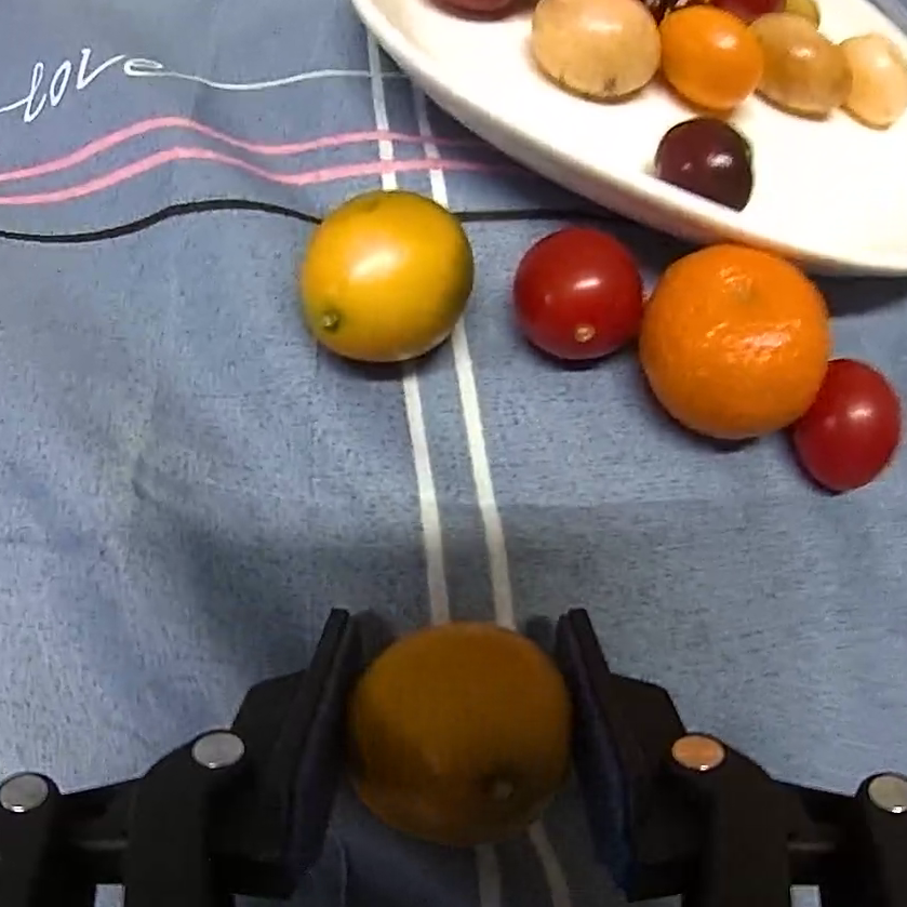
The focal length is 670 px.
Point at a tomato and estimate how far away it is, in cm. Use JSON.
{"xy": [576, 293], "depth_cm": 14.1}
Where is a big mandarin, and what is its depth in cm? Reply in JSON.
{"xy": [733, 339], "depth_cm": 12.7}
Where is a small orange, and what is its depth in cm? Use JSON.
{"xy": [461, 745], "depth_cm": 8.6}
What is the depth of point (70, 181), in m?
0.17
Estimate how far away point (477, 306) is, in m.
0.16
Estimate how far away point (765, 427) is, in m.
0.14
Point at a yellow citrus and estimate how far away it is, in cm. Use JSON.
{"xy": [384, 275], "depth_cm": 12.7}
